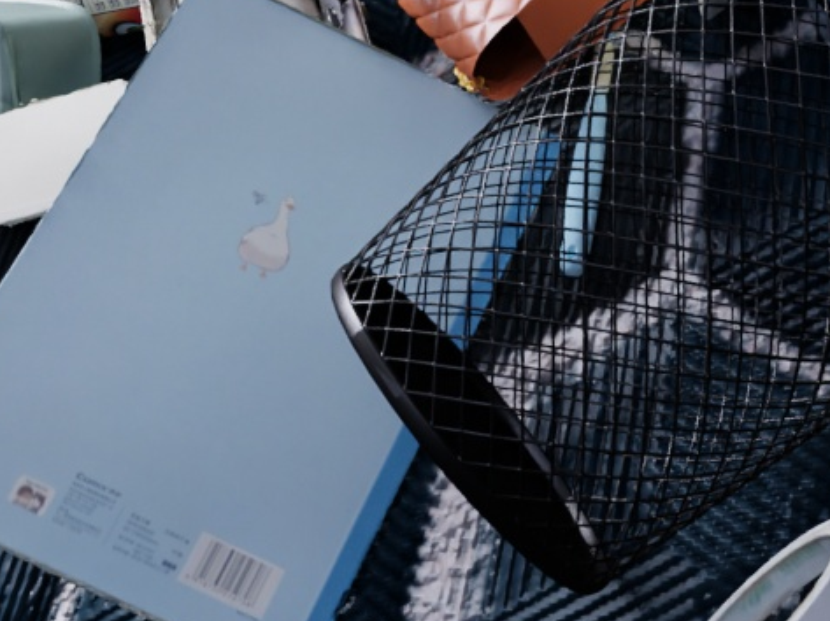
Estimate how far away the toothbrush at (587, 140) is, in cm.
70.7
